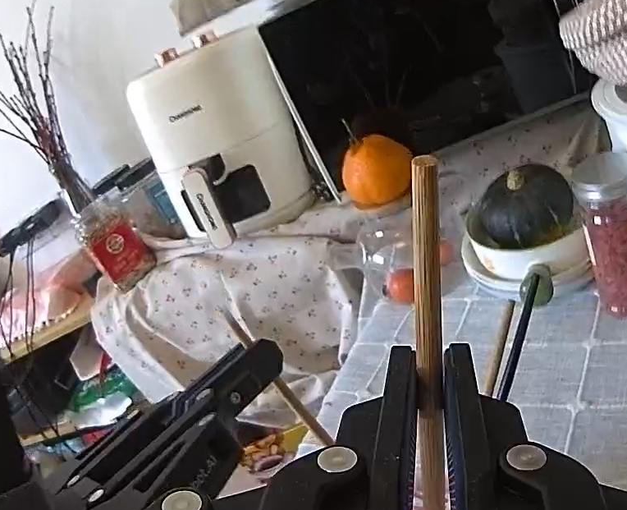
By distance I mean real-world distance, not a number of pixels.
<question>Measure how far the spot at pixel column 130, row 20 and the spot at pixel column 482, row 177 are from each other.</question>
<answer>Roughly 29 inches.</answer>
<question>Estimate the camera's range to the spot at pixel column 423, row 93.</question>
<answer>Roughly 23 inches.</answer>
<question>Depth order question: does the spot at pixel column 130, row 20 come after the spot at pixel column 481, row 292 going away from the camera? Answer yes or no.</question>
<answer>Yes.</answer>
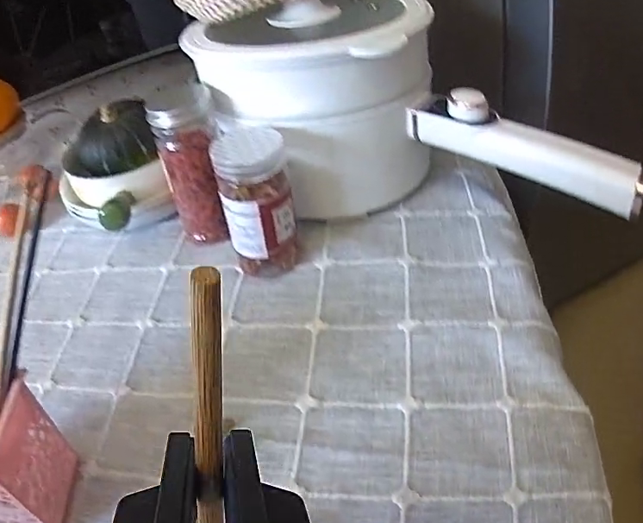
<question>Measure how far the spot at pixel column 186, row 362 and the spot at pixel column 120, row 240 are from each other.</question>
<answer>Roughly 8 inches.</answer>
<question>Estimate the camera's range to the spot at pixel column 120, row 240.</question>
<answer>Roughly 21 inches.</answer>
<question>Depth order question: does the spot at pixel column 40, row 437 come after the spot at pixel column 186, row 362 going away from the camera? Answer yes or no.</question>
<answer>No.</answer>
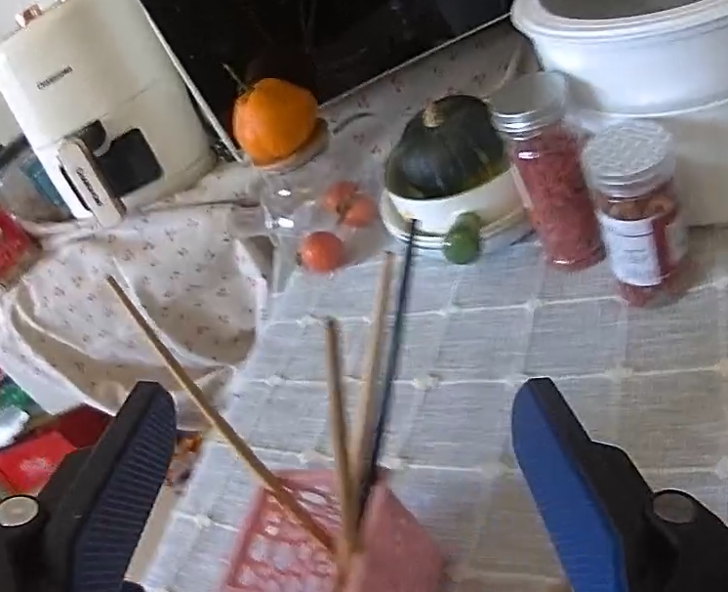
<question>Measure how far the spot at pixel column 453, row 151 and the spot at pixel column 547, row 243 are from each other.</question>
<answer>Roughly 4 inches.</answer>
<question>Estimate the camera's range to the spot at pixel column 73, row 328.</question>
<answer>Roughly 29 inches.</answer>
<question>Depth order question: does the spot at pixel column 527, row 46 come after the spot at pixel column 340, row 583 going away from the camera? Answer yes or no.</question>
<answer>Yes.</answer>
